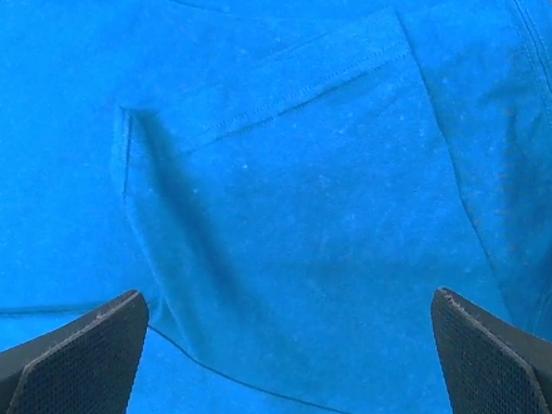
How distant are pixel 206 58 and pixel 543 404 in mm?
222

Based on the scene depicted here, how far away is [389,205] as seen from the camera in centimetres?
23.7

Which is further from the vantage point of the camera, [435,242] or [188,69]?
[188,69]

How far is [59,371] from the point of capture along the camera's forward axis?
0.099 meters

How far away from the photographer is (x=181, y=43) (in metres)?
0.256

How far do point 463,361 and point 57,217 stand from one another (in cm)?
23.3

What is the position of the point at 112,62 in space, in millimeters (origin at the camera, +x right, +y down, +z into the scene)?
(-85, -75, 265)

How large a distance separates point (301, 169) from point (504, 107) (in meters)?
0.100

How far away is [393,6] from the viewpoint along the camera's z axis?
0.235 m

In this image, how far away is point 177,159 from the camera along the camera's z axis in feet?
0.840

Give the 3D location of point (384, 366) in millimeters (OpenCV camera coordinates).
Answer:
(55, 80, 240)

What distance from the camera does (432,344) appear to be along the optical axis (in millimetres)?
236

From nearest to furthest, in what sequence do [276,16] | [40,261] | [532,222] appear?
[532,222] < [276,16] < [40,261]

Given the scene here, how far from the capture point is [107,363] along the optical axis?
12.1 centimetres

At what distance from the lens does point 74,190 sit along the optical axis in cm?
27.3

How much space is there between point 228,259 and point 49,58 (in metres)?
0.144

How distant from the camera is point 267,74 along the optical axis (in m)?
0.248

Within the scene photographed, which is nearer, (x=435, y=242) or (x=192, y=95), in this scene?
(x=435, y=242)

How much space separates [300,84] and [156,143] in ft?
0.259

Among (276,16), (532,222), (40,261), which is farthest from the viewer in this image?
(40,261)

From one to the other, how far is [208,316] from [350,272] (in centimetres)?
7.6

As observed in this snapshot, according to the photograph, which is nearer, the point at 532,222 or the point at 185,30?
the point at 532,222

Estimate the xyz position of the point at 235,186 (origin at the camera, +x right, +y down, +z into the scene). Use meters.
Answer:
(-0.020, -0.010, 0.253)
